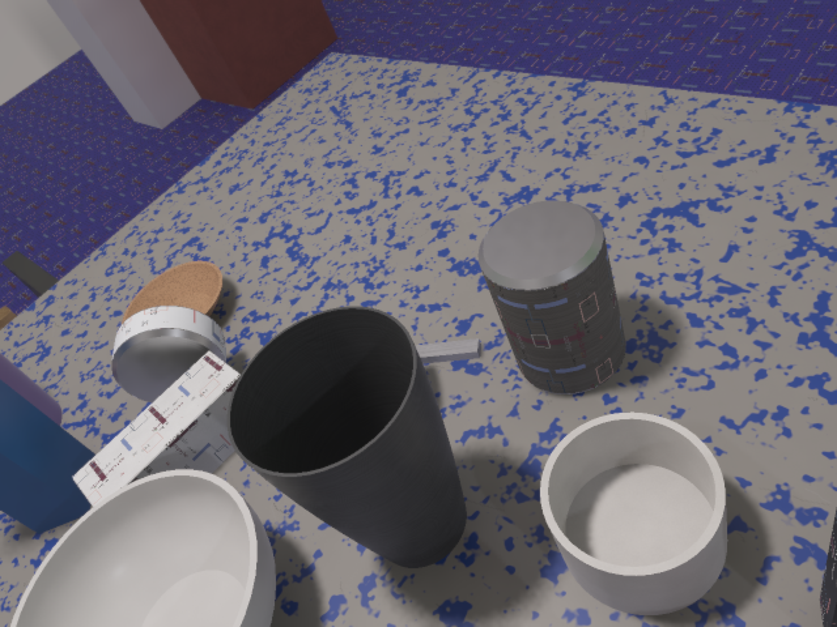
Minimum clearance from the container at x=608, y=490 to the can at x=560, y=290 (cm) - 5 cm
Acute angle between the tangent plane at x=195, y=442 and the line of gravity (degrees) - 0°
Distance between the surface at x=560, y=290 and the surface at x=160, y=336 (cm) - 30 cm
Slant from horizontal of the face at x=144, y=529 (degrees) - 64°
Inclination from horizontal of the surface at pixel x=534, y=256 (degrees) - 0°
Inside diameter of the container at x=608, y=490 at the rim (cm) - 8 cm
